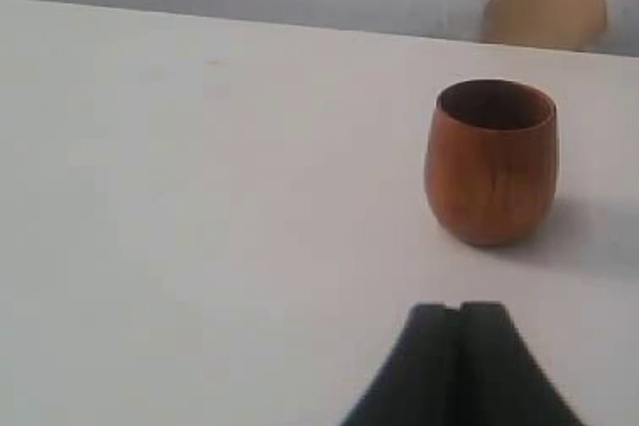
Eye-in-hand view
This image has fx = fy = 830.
Question: Looking at the picture, what's the actual width of the brown cup near 492,141? Reply in plain English.
Answer: The brown cup near 492,141: about 69 mm.

Question: Work out how far the brown cup near 492,141 is from the camera's viewpoint. Reply in plain English.
Answer: Around 420 mm.

